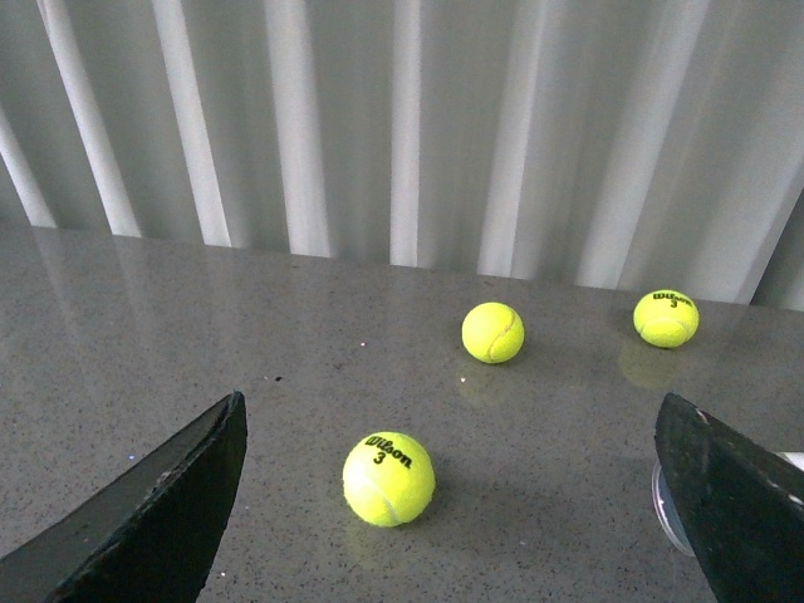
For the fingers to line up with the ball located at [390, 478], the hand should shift 1.7 centimeters to the left.
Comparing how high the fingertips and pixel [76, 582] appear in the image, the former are higher.
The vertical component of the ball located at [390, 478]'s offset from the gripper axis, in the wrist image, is 20.6 centimeters down.
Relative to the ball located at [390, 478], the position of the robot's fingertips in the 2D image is higher.
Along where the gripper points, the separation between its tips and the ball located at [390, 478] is 16.5 centimeters.
